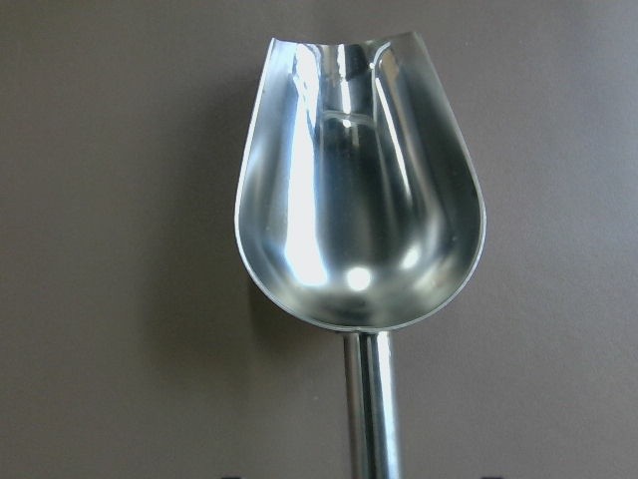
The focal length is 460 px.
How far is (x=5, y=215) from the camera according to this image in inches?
8.75

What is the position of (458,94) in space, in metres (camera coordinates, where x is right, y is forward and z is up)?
(0.069, 0.231, 0.072)

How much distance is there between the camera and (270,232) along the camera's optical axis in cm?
19.2

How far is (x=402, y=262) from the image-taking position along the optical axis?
19.3 centimetres

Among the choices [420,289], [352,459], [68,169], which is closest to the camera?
[420,289]

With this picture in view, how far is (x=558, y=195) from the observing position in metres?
0.22

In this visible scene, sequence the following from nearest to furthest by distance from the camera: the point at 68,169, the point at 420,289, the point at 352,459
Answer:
1. the point at 420,289
2. the point at 352,459
3. the point at 68,169

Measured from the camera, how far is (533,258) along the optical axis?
8.61 inches

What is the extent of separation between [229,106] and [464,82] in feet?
0.39

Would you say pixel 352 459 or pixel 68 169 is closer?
pixel 352 459

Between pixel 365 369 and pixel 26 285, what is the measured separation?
0.535ft

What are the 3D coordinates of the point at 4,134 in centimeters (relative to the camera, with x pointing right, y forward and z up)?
(-15.7, 22.9, 5.2)

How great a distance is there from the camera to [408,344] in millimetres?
213

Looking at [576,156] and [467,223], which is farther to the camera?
[576,156]

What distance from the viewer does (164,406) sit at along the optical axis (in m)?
0.21

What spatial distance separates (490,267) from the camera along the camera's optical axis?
0.716 ft

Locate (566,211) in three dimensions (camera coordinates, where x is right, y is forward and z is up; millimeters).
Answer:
(119, 222, 13)

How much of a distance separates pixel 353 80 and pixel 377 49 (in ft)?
0.07

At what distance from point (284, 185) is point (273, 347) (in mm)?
75

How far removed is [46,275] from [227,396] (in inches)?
4.07

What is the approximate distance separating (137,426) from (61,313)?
6.3cm

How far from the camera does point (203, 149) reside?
22.7 centimetres

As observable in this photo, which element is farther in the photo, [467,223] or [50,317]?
[50,317]
